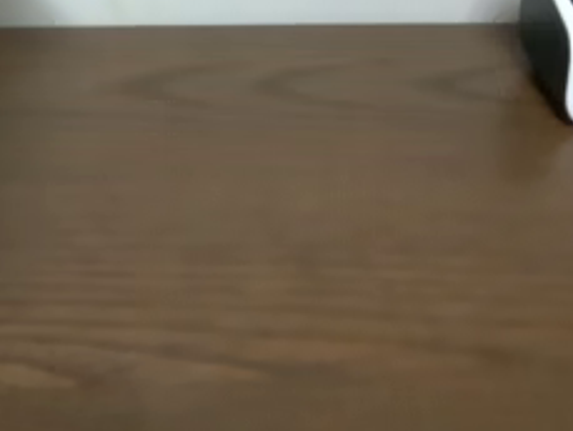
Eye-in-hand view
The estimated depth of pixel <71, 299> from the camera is 14.5 inches.
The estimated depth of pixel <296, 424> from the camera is 12.4 inches.
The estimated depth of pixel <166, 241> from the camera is 15.8 inches.
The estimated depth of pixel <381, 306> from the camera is 14.4 inches.
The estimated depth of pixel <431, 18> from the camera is 24.2 inches.
